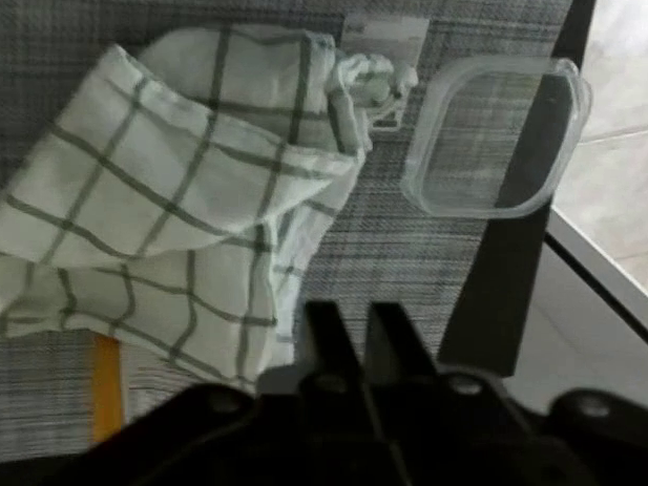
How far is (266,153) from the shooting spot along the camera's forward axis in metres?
0.339

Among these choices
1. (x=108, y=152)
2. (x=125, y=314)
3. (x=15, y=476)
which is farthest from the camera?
(x=15, y=476)

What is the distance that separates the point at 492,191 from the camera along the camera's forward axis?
468 millimetres

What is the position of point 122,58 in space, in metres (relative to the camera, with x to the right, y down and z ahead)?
(-0.085, -0.078, 0.320)

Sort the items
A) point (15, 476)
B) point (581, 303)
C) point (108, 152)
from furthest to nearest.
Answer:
point (581, 303), point (15, 476), point (108, 152)

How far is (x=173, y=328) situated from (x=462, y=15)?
8.35 inches

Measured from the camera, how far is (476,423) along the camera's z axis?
0.119 m

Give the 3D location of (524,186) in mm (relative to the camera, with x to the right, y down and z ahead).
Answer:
(109, -31, 450)

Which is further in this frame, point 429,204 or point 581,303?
point 581,303

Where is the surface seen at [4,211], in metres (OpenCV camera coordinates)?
(-0.144, -0.015, 0.332)

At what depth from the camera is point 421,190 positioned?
411mm

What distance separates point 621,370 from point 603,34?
0.767m

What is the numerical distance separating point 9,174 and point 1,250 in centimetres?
4.2

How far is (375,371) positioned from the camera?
15.7cm

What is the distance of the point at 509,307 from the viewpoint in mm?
526

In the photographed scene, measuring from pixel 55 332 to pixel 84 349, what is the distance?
2.2 centimetres

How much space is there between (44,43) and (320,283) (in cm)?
21.2

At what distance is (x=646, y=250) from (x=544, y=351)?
3.302ft

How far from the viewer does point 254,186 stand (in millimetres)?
339

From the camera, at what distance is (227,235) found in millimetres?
345

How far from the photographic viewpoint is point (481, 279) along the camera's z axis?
1.654 ft

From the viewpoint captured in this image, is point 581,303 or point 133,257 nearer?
point 133,257

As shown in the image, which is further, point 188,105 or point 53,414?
point 53,414
